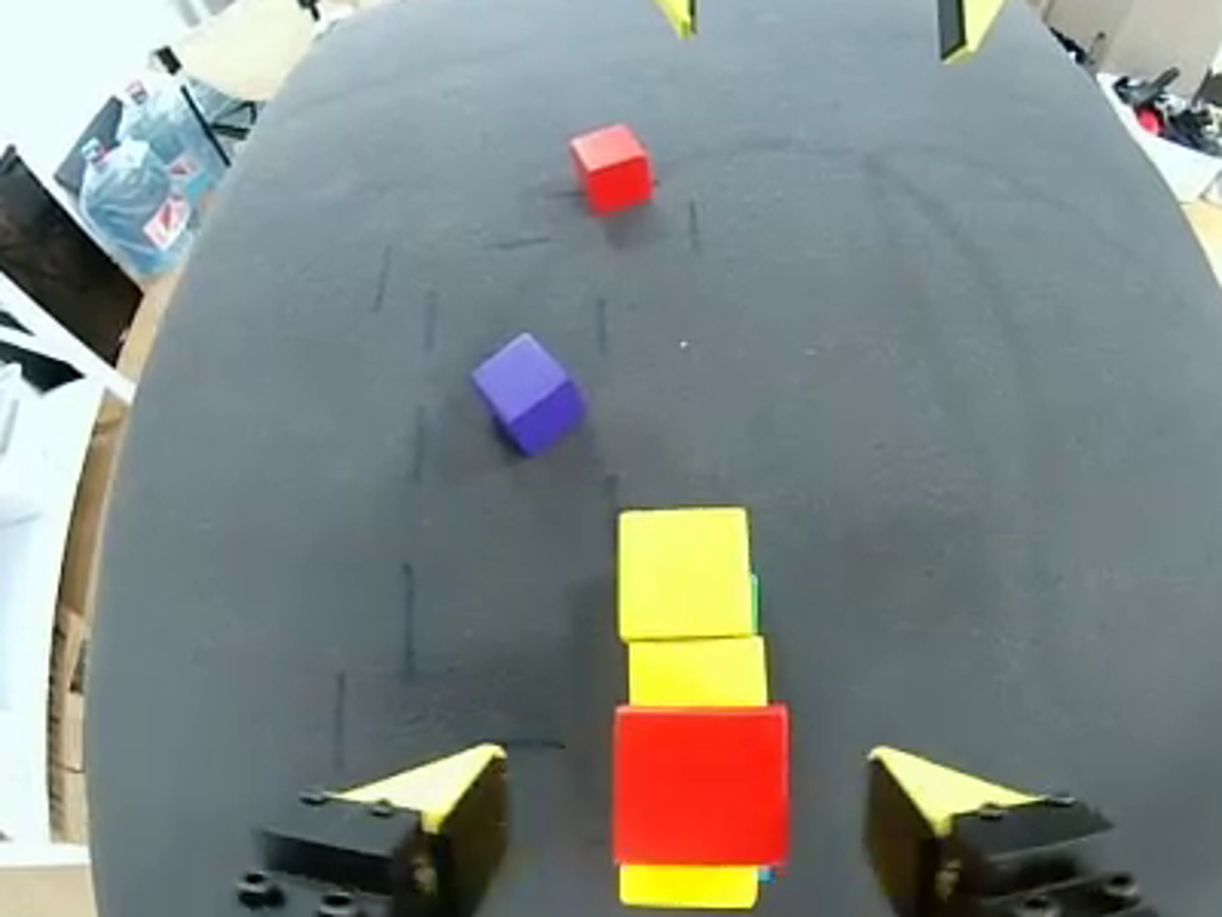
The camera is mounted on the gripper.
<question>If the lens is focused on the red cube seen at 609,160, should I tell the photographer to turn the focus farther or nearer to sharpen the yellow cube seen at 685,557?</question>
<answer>Nearer</answer>
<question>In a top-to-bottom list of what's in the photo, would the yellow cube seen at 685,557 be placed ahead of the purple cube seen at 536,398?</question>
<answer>No</answer>
